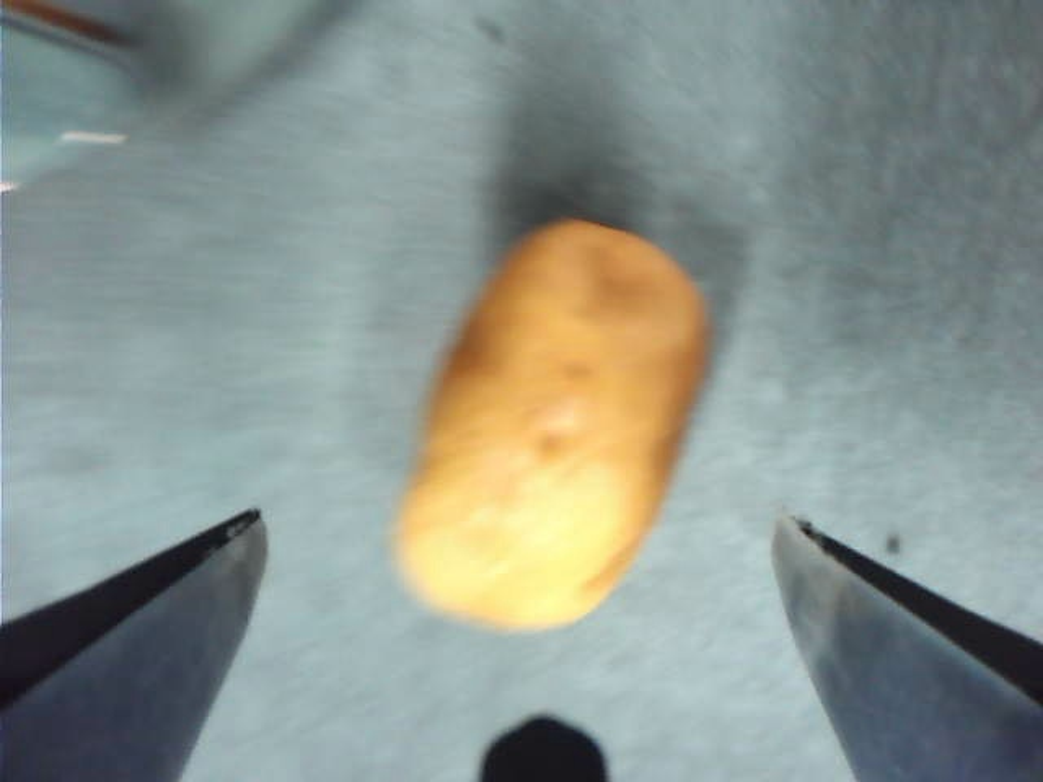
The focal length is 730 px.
(1) Wider than 0.07 m? I mean the potato seen at [558, 427]. Reply YES or NO.
Solution: NO
(2) How much length does the potato seen at [558, 427] have? No need to be exact.
Solution: about 0.09 m
